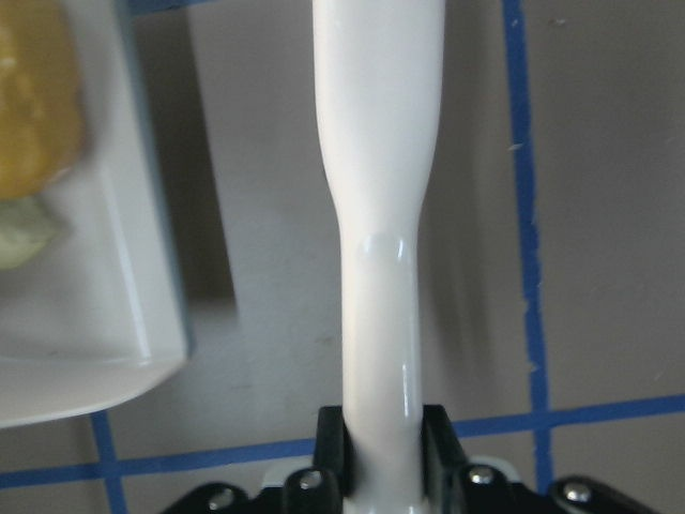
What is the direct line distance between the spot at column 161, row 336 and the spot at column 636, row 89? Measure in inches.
They're about 10.5 in apart.
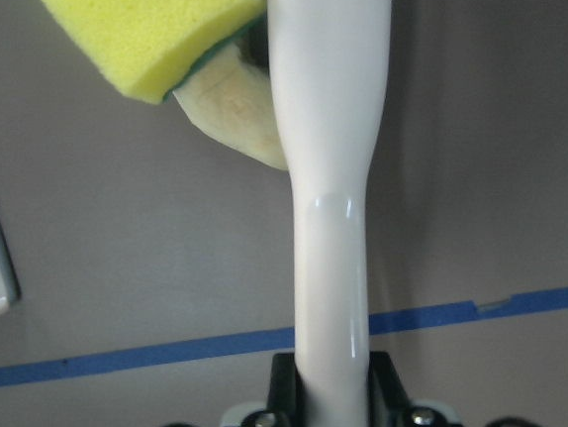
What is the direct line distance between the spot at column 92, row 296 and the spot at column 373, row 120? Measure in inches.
They're about 6.1 in apart.
